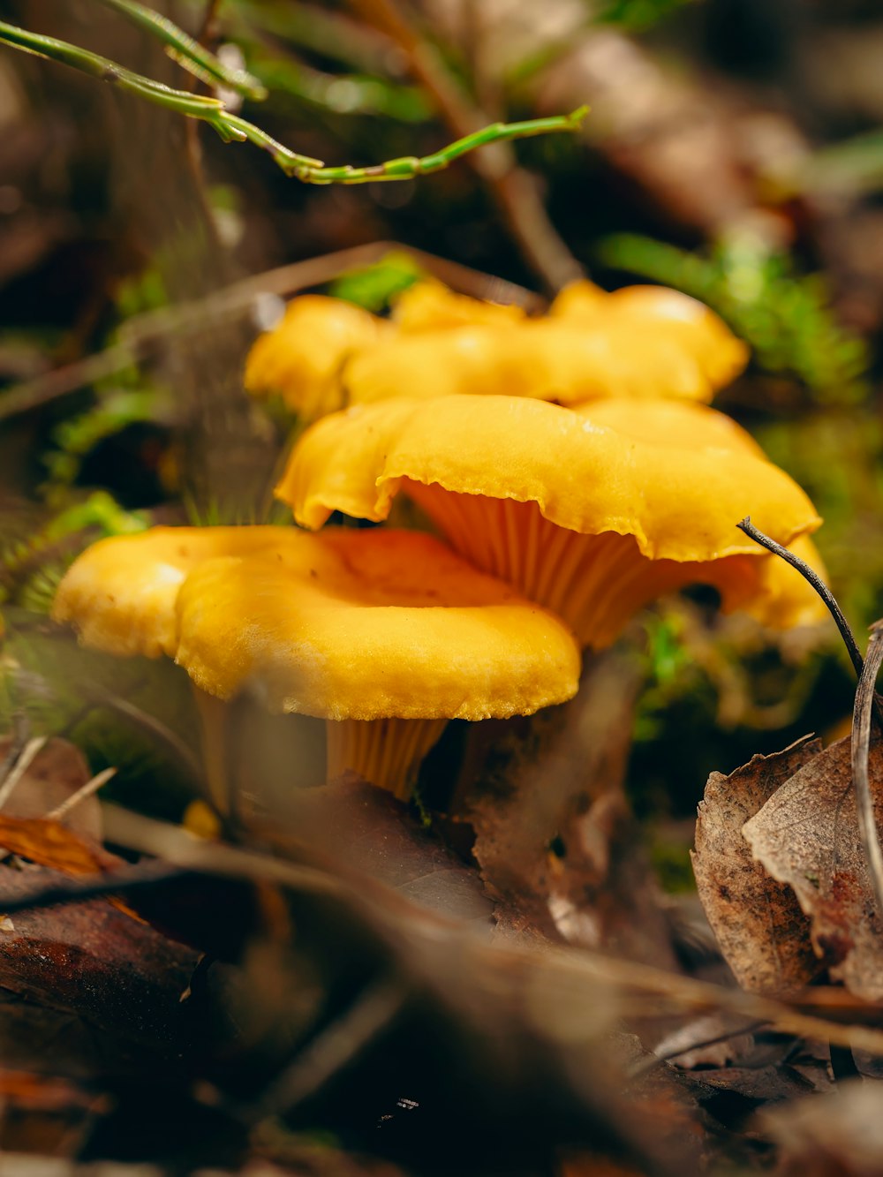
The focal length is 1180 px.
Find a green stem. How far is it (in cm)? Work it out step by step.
Location: (447, 153)
Edge pixels: (300, 179), (585, 113)
Apparent span = sqrt((585 - 300)^2 + (179 - 113)^2) = 293 px
Real span: about 3.3 cm
Distance from the camera = focal length * real span / apparent span = 1180 * 3.3 / 293 = 13.3 cm
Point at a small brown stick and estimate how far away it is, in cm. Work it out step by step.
Location: (815, 585)
Edge pixels: (748, 516), (864, 667)
Apparent span = sqrt((864 - 748)^2 + (667 - 516)^2) = 190 px
Real span: about 1.9 cm
Distance from the camera = focal length * real span / apparent span = 1180 * 1.9 / 190 = 11.8 cm
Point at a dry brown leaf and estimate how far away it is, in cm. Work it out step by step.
Location: (747, 886)
Edge pixels: (742, 767), (763, 992)
Apparent span = sqrt((763 - 742)^2 + (992 - 767)^2) = 226 px
Real span: about 2.2 cm
Distance from the camera = focal length * real span / apparent span = 1180 * 2.2 / 226 = 11.5 cm
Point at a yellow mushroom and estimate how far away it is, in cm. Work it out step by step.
Location: (564, 495)
Edge pixels: (291, 458), (814, 529)
Apparent span = sqrt((814 - 291)^2 + (529 - 458)^2) = 528 px
Real span: about 5.9 cm
Distance from the camera = focal length * real span / apparent span = 1180 * 5.9 / 528 = 13.2 cm
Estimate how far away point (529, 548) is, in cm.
14.2
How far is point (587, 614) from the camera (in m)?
0.153
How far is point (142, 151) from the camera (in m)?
0.170
